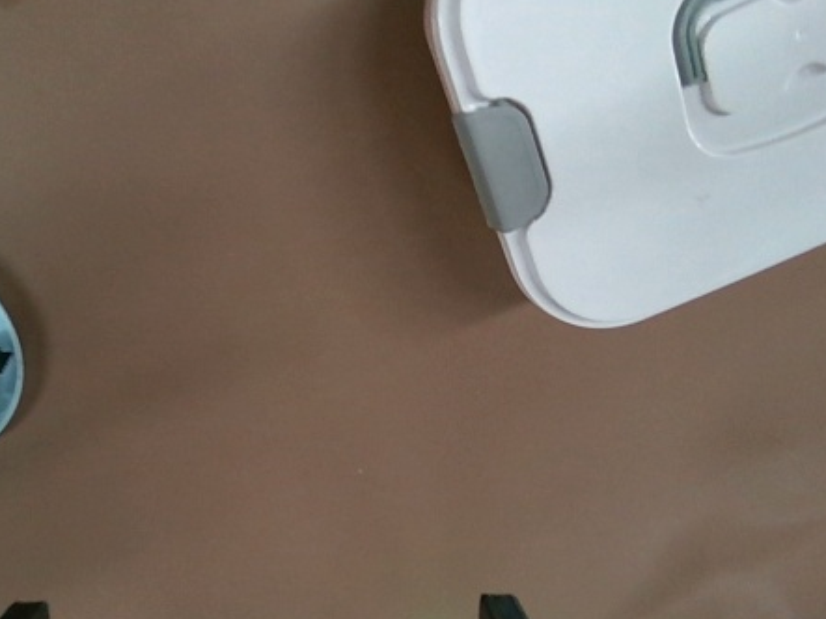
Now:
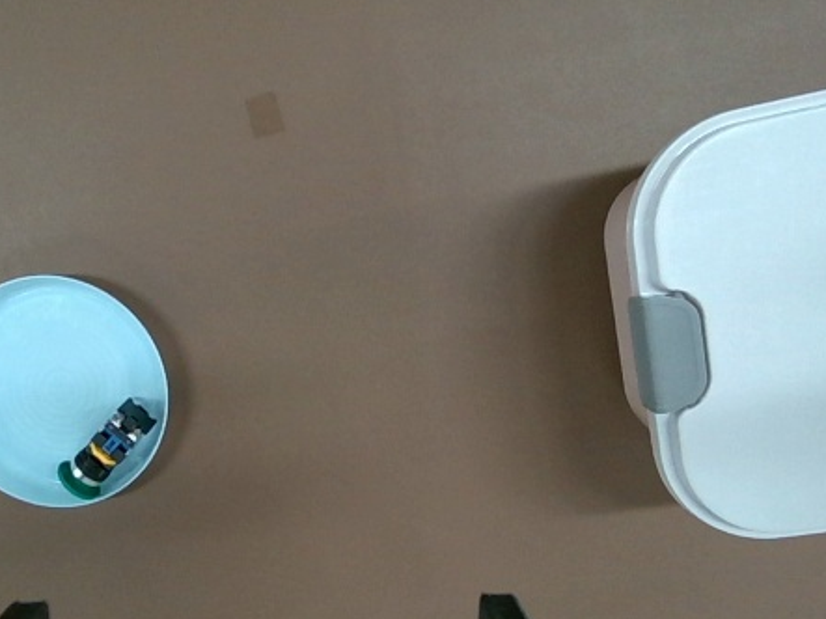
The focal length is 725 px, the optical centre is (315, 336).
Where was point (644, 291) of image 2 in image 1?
[466, 106]
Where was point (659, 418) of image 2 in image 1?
[508, 237]
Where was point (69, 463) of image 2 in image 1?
out of view
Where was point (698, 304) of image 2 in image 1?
[523, 108]
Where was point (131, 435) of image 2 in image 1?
out of view
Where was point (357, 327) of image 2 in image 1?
[190, 198]
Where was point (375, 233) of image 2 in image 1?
[179, 90]
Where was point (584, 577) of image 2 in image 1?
[479, 380]
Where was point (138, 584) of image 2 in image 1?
[54, 509]
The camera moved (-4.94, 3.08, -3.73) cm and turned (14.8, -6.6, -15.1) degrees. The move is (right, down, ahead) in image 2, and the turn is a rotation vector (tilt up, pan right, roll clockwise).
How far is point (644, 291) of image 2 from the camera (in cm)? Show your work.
In image 1: (466, 106)
Lens distortion: small
Corrected for the turn = (466, 106) rotated by (-14.8, 6.6, 15.1) degrees = (578, 351)
Parallax in x = 578 − 644 = -66 px
Pixels from centre = 578 − 315 = 263 px
Depth = (focal length × move right − pixels from centre × move ahead) / parallax = (725 × (-4.94) − 263 × (-3.73)) / (-66) = (-3581.5 − (-980.99)) / (-66) = -2600.51 / (-66) = 39.4 cm
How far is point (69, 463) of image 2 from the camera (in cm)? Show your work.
In image 1: out of view, so can't triangulate
Depth ≈ 56.5 cm
